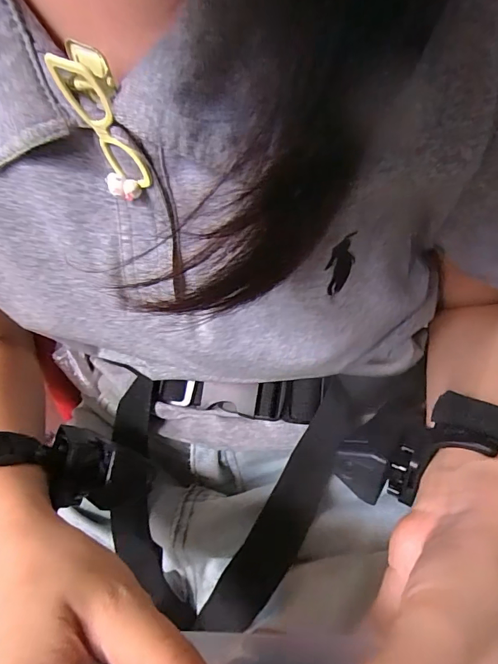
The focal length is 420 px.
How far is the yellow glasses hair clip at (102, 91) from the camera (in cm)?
15.7
